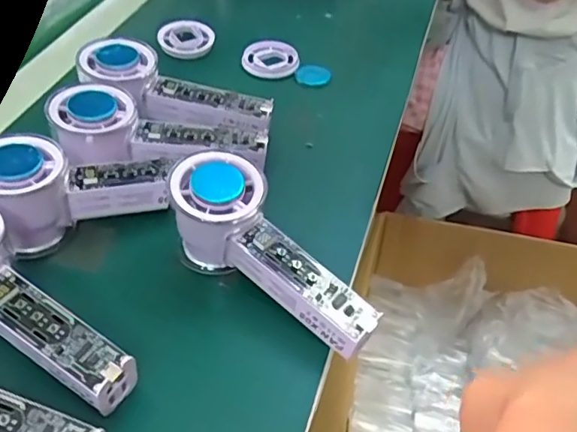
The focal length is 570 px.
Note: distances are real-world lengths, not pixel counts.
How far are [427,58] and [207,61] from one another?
426 millimetres

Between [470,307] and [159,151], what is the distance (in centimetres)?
73.2

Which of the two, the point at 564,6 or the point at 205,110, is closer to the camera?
the point at 205,110

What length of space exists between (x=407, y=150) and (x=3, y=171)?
68.0cm

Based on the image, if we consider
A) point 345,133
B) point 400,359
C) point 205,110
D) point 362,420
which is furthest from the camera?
point 400,359

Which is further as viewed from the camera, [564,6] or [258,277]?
[564,6]

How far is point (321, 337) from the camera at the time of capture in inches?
12.78

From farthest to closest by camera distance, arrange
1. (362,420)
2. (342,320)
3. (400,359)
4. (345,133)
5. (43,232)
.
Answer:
(400,359), (362,420), (345,133), (43,232), (342,320)

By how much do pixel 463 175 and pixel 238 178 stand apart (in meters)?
0.64

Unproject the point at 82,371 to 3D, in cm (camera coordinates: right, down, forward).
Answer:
(-10.2, 7.7, 27.9)

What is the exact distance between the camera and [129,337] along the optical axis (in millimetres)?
330

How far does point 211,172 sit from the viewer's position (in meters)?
0.34

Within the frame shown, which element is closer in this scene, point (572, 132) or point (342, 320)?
point (342, 320)

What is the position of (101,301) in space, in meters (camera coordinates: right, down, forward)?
(-0.115, 0.052, 0.348)

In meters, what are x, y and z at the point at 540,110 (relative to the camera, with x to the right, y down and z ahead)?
(0.375, -0.157, 0.843)

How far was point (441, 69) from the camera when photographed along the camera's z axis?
81.7 cm

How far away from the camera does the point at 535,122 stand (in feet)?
2.77

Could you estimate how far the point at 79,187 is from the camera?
1.173ft

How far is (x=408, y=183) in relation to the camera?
0.94 m

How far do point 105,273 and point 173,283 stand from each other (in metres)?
0.05

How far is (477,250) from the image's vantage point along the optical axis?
96.9 cm

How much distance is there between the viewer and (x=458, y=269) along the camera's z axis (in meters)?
1.00

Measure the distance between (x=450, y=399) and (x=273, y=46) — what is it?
0.69 metres
